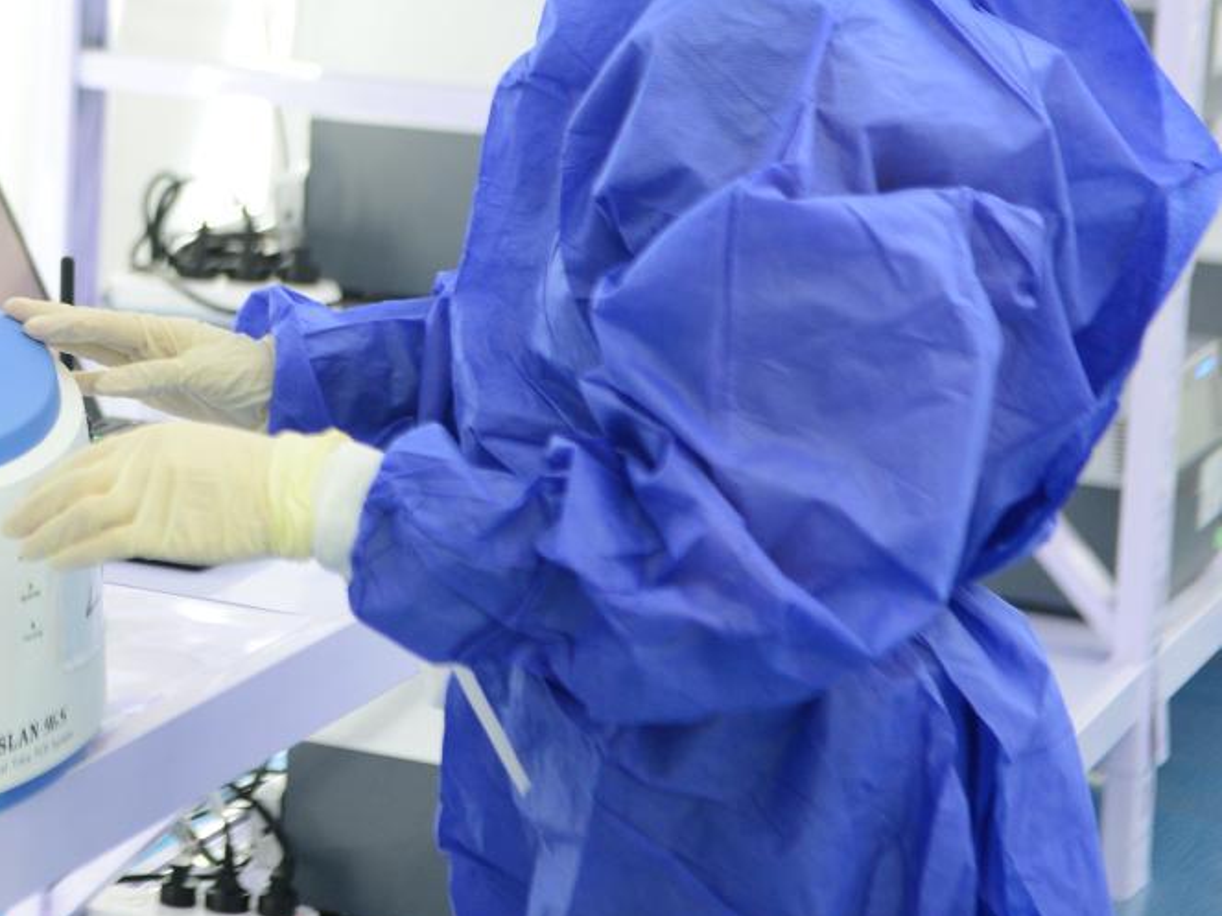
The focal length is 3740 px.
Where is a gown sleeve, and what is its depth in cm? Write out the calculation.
Location: (751, 459)
Endpoints: (402, 642), (1055, 305)
Span in pixels = √((1055 - 402)² + (642 - 305)²) = 735 px
Real span ≈ 38.7 cm
Depth = focal length · real span / span in pixels = 3740 · 38.7 / 735 = 196.9 cm
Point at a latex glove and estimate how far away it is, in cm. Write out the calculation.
Location: (198, 500)
Endpoints: (6, 522), (367, 485)
Span in pixels = √((367 - 6)² + (522 - 485)²) = 363 px
Real span ≈ 19.6 cm
Depth = focal length · real span / span in pixels = 3740 · 19.6 / 363 = 201.9 cm
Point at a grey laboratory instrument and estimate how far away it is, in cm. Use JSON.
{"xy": [373, 813], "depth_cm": 310.8}
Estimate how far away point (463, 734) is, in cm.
237.8
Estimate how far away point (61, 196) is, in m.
3.381
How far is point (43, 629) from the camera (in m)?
2.074
